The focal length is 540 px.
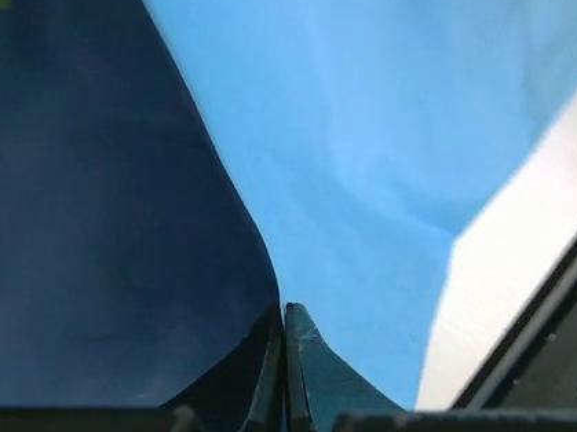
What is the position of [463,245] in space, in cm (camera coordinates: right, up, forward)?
(10.3, -1.9, 31.8)

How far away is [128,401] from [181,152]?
0.127 meters

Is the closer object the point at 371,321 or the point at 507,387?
the point at 371,321

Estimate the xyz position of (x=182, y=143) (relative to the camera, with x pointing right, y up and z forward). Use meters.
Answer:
(-0.047, 0.031, 0.242)

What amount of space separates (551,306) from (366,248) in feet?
0.507

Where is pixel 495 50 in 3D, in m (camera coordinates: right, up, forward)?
(0.107, 0.086, 0.288)

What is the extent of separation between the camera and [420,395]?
33.8 centimetres

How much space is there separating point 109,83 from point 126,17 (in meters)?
0.026

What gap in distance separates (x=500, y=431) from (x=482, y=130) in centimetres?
29.0

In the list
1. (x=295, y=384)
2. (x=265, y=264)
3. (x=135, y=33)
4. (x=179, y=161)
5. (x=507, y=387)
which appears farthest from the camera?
(x=507, y=387)

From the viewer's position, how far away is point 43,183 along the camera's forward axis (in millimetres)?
223

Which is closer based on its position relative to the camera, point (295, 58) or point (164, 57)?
point (164, 57)

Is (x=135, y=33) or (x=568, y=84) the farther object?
(x=568, y=84)

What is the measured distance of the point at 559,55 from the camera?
0.997ft

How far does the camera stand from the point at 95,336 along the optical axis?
0.814ft

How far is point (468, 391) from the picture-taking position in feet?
1.155

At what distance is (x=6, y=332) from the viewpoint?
0.232 metres

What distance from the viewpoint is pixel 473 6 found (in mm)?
276

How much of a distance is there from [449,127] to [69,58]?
7.39 inches

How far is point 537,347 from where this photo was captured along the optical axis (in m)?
0.363

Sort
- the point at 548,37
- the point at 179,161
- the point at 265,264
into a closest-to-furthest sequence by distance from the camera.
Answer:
1. the point at 179,161
2. the point at 265,264
3. the point at 548,37

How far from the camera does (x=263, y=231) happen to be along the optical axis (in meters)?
0.267

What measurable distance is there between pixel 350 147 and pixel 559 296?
0.194 metres
